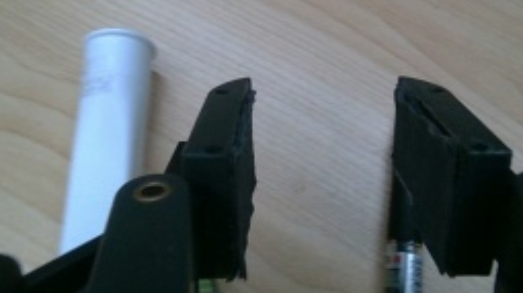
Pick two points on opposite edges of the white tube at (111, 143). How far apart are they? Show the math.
True span ≈ 2.2 cm
Opposite edges: (74, 139), (145, 148)
Span in the image = sqrt((145 - 74)^2 + (148 - 139)^2) = 72 px
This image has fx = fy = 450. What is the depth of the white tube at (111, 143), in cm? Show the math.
Depth = focal length * true span / span in the image = 450 * 2.2 / 72 = 13.8 cm
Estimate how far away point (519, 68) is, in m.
0.192
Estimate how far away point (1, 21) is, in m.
0.189
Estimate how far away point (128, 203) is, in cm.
6.5
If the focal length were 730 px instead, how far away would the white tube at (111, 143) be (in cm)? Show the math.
Depth = focal length * true span / span in the image = 730 * 2.2 / 72 = 22.3 cm
